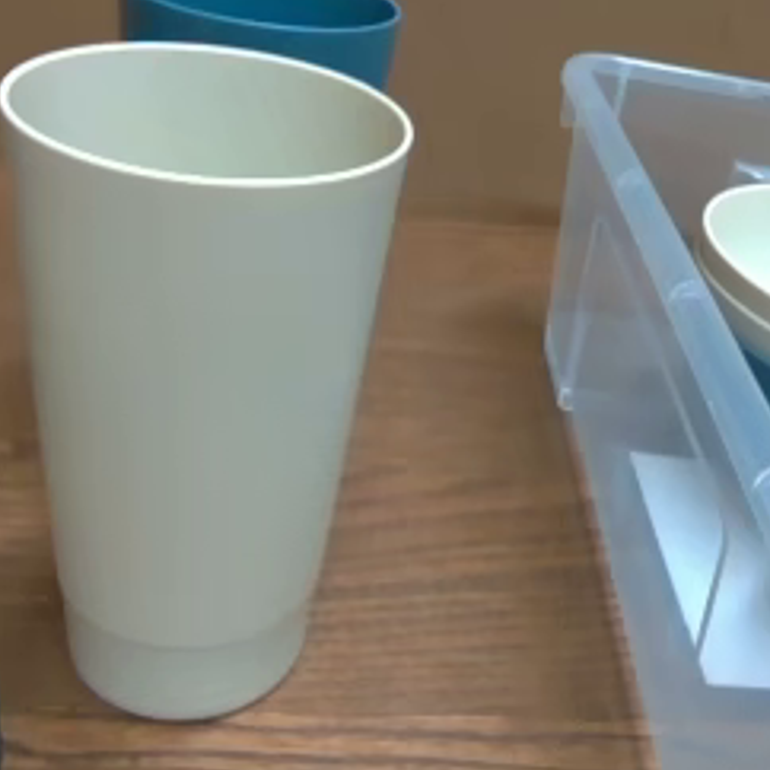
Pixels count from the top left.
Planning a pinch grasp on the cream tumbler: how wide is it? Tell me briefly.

To grasp the cream tumbler, the gripper must open about 7.4 centimeters.

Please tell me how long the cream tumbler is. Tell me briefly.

The maximum extent of the cream tumbler is roughly 17.8 centimeters.

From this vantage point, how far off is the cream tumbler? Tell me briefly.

The cream tumbler is at a depth of 22.2 centimeters.

